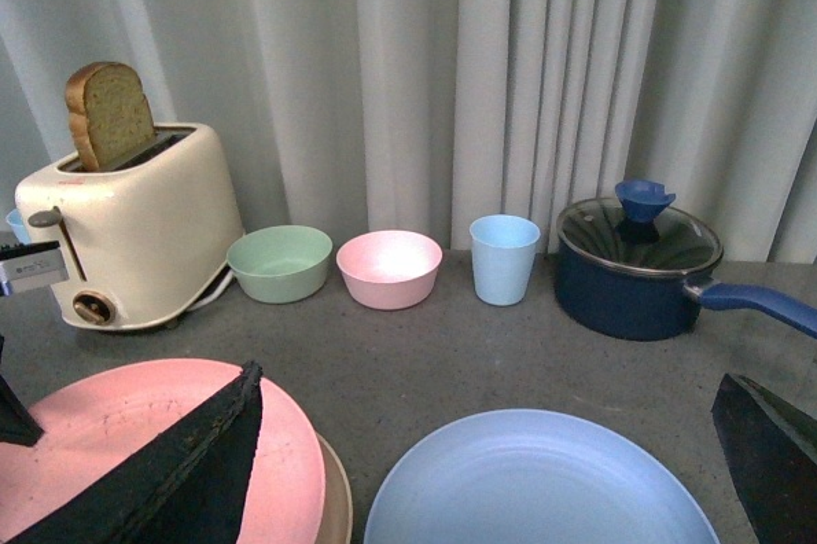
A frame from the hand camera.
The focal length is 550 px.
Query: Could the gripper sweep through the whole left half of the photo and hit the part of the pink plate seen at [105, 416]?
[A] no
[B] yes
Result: [B] yes
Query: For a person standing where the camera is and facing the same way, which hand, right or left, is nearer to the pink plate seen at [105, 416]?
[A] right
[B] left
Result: [B] left
